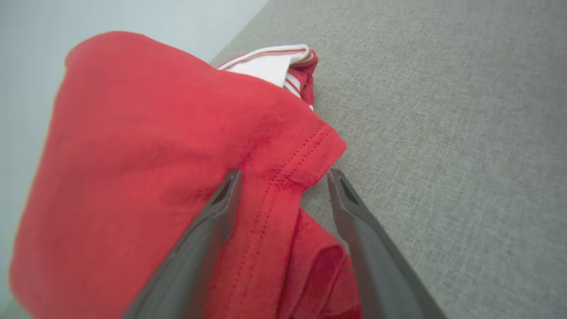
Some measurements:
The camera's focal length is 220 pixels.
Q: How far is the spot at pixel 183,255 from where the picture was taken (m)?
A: 0.062 m
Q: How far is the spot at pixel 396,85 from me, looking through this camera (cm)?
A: 14.9 cm
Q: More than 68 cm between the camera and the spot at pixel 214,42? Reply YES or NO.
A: NO
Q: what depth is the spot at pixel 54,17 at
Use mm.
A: 261 mm
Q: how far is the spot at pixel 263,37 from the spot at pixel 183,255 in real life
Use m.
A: 0.278 m
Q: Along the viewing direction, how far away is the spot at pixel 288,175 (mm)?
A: 104 mm
